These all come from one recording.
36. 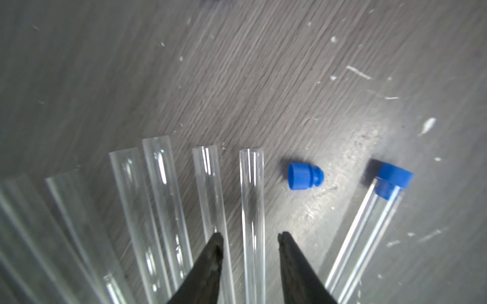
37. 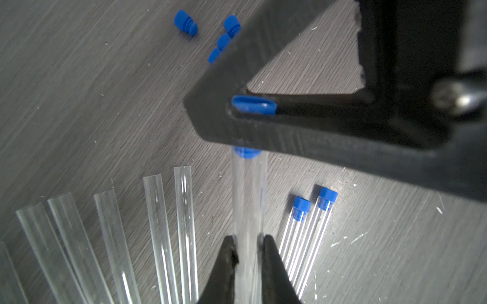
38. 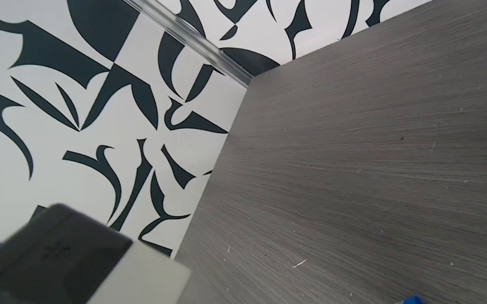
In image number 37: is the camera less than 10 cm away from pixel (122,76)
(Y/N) N
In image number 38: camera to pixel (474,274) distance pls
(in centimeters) Depth: 16.9 cm.
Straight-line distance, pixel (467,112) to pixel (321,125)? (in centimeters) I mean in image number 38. I'd say 20.5 cm.
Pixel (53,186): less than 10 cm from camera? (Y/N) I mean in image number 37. N
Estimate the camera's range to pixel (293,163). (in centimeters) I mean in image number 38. It's 43.4 cm away.
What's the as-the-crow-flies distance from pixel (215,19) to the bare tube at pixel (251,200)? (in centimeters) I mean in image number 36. My estimate is 11.1 cm.
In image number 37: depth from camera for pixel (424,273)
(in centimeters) Maybe 19.4 cm.
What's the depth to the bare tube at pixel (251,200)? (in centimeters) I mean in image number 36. I'd estimate 11.9 cm.
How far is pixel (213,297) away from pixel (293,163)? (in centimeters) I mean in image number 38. My estimate is 23.7 cm.
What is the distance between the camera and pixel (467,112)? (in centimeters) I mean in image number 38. 22.6 cm from the camera.
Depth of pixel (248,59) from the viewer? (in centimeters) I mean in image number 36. 10.7 cm from the camera.
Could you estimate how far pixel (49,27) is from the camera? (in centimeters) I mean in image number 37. 17.2 cm.
